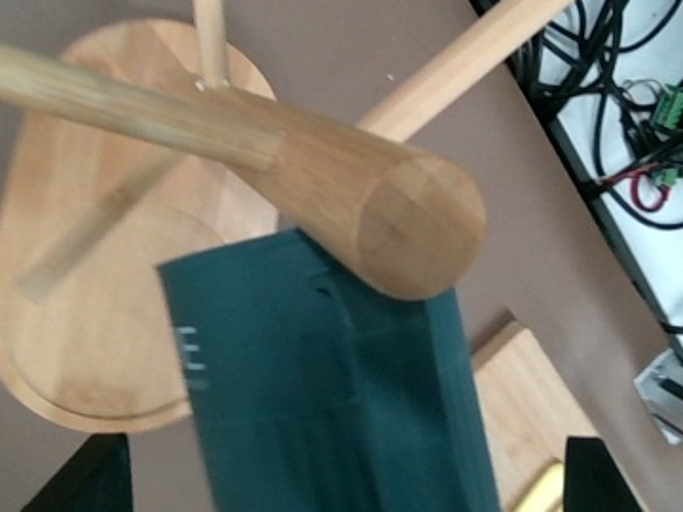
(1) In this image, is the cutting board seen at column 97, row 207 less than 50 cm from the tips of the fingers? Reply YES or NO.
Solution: YES
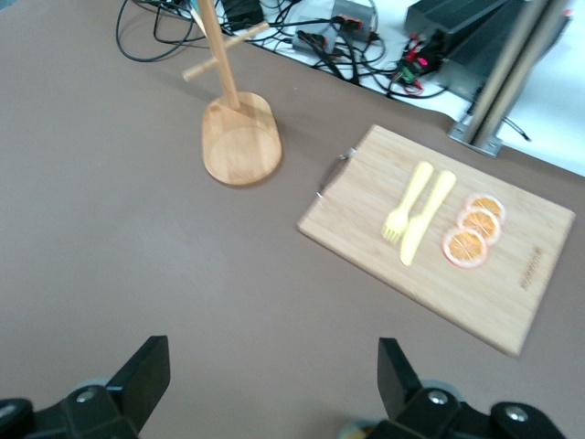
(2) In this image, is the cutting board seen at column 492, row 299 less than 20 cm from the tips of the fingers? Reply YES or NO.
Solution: NO
